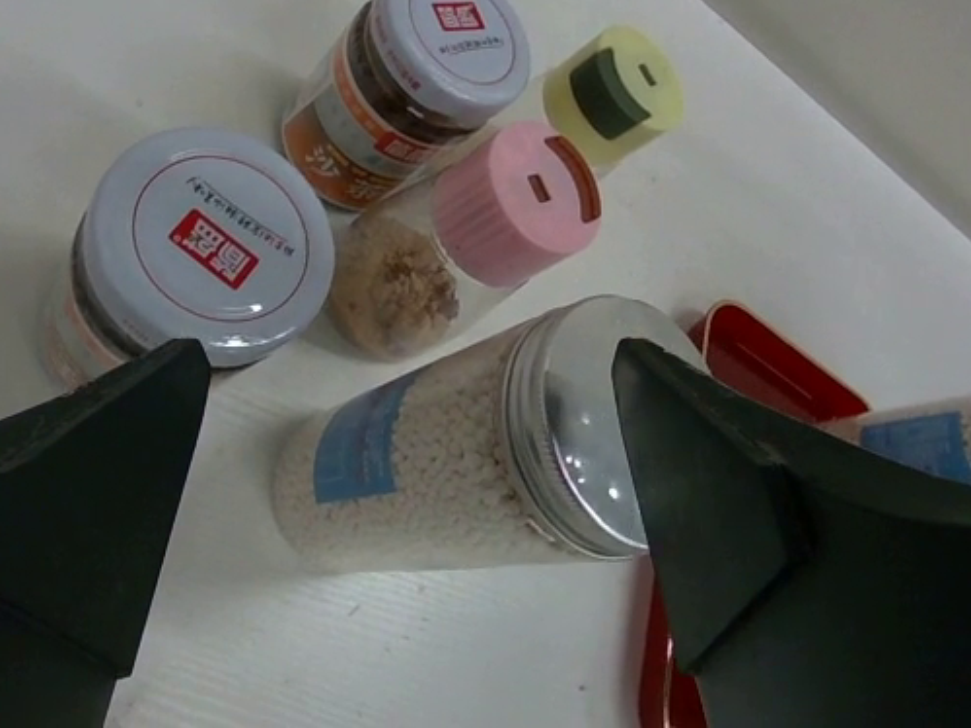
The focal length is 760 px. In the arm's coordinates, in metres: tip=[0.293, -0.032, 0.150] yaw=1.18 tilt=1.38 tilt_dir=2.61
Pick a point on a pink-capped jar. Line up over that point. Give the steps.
Pink-capped jar: at (518, 201)
Spot straight below the gripper: (186, 474)
Offset right in the image ≈ 0.058 m
Offset up in the image ≈ 0.069 m
Image right, in the arm's axes = (cos(yaw), sin(yaw)) = (cos(1.18), sin(1.18)) = (0.381, 0.925)
Image up, in the arm's axes = (-sin(yaw), cos(yaw)) = (-0.925, 0.381)
Move = offset right × image right + offset up × image up = 0.058 × (0.381, 0.925) + 0.069 × (-0.925, 0.381) = (-0.042, 0.080) m
New position = tip + move = (0.293, -0.032) + (-0.042, 0.080) = (0.251, 0.048) m
Distance to move = √((-0.042)² + 0.080²) = 0.090 m
Lined up to begin with (within 0.02 m)? 0.090 ≥ 0.02, so no
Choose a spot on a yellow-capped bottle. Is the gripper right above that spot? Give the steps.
Yellow-capped bottle: at (611, 90)
Spot straight below the gripper: (186, 474)
Offset right in the image ≈ 0.104 m
Offset up in the image ≈ 0.131 m
Image right, in the arm's axes = (cos(yaw), sin(yaw)) = (cos(1.18), sin(1.18)) = (0.381, 0.925)
Image up, in the arm's axes = (-sin(yaw), cos(yaw)) = (-0.925, 0.381)
Move = offset right × image right + offset up × image up = 0.104 × (0.381, 0.925) + 0.131 × (-0.925, 0.381) = (-0.082, 0.146) m
New position = tip + move = (0.293, -0.032) + (-0.082, 0.146) = (0.211, 0.114) m
Distance to move = √((-0.082)² + 0.146²) = 0.167 m
Lined up (within 0.02 m)? 0.167 ≥ 0.02, so no
